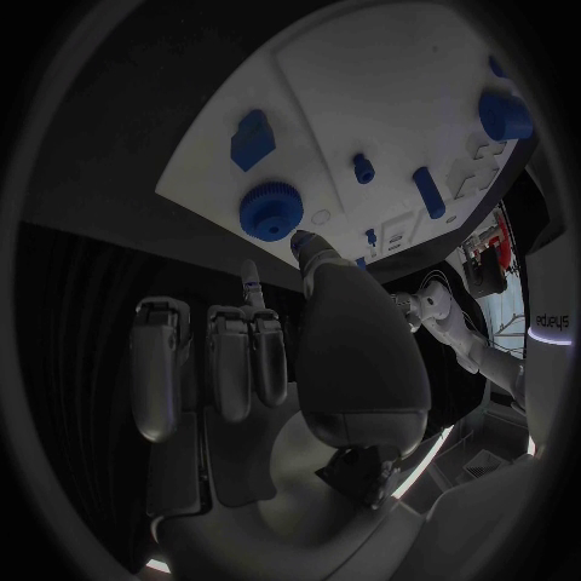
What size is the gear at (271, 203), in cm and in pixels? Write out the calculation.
Real size: about 4.9 cm
Edge pixels: (271, 182), (271, 241)
Size in pixels = 241 - 182 = 59 px
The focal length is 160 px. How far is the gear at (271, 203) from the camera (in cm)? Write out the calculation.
Distance from the camera = focal length * real size / size in pixels = 160 * 4.9 / 59 = 13.3 cm
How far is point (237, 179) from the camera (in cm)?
11.3
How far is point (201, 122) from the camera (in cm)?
6.8
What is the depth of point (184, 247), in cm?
18.1
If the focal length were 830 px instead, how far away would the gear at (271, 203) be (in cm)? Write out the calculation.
Distance from the camera = focal length * real size / size in pixels = 830 * 4.9 / 59 = 68.9 cm
